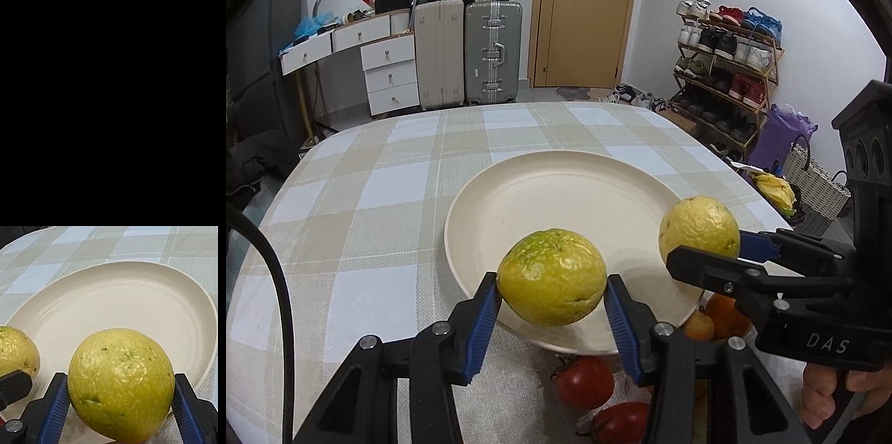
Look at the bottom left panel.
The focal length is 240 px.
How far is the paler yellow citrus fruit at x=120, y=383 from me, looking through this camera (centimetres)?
It's 9.7 centimetres away.

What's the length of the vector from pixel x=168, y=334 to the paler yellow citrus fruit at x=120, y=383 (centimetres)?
Roughly 15.7 centimetres in a straight line.

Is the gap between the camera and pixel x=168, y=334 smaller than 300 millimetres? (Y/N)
Y

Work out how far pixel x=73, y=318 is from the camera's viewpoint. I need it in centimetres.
29.4 centimetres from the camera.

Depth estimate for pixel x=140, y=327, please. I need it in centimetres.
Its depth is about 26.1 centimetres.

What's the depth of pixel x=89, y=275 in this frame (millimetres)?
About 324 millimetres.

